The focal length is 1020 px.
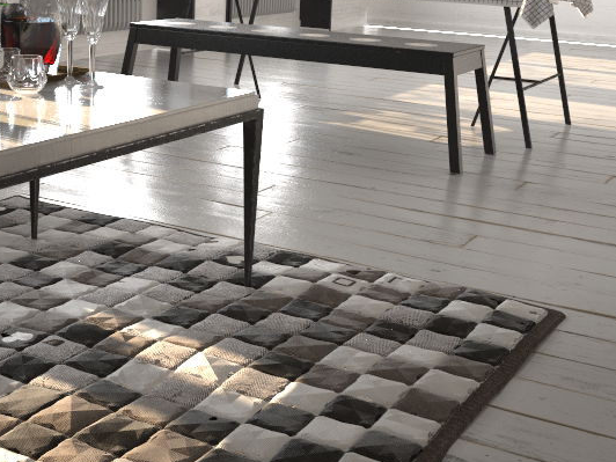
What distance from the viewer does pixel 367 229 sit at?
3.17 meters

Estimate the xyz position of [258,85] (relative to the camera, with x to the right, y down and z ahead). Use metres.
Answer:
(-0.28, -0.85, 5.92)

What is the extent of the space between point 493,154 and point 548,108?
1.40m

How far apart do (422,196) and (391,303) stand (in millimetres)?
1156

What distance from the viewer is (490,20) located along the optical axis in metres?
9.56

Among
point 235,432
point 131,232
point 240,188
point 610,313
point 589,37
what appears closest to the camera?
point 235,432

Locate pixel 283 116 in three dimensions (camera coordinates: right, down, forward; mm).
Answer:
(-120, -556, 4972)

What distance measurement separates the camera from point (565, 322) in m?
2.52

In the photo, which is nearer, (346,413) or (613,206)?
(346,413)

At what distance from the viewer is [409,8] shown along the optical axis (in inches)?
389

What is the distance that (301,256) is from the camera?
9.22 feet

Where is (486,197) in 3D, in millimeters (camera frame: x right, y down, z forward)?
(620, -120, 3623)

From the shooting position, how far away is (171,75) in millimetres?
4942

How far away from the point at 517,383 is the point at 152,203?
1548mm

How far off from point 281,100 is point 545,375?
3.43m

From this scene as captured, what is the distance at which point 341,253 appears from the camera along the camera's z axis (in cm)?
293

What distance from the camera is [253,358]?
7.07 feet

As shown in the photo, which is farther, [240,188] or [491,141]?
[491,141]

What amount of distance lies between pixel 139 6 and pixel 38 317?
5.12 meters

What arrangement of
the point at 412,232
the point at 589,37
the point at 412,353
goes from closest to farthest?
1. the point at 412,353
2. the point at 412,232
3. the point at 589,37

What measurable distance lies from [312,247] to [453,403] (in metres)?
1.02

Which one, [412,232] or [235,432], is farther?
[412,232]

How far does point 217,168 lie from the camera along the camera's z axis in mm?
3857
